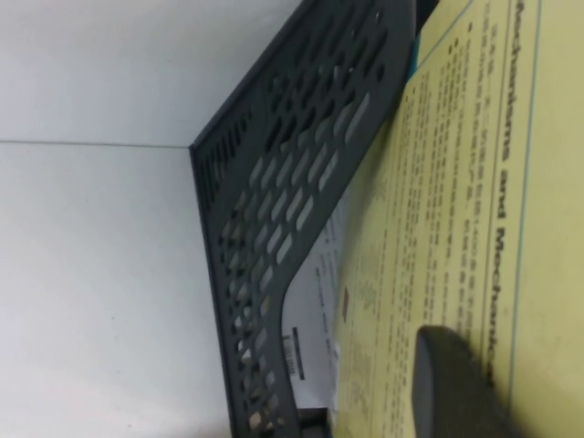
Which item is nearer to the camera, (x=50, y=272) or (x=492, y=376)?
(x=492, y=376)

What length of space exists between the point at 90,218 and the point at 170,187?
0.212 feet

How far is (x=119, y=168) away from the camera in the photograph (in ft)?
1.338

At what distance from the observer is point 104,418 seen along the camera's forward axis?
35.8cm

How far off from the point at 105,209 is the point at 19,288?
0.254 ft

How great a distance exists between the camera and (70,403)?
352 mm

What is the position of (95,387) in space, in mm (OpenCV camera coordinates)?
(-126, 105, 362)

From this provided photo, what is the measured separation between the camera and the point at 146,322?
389 mm

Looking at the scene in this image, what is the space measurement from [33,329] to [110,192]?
0.108 metres

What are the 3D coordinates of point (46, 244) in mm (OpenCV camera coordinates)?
(-161, 12, 369)

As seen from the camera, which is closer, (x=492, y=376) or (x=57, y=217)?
(x=492, y=376)

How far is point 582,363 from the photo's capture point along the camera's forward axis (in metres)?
0.074

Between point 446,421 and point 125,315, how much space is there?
337 millimetres

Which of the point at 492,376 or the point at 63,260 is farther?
the point at 63,260

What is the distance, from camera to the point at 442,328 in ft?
0.355

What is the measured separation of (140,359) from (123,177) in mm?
132

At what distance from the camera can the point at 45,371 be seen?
351 millimetres

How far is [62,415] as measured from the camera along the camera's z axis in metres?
0.348

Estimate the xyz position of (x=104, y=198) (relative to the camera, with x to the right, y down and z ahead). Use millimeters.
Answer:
(-132, -20, 397)

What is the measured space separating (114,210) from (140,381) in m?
0.122

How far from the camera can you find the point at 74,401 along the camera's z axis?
1.160ft
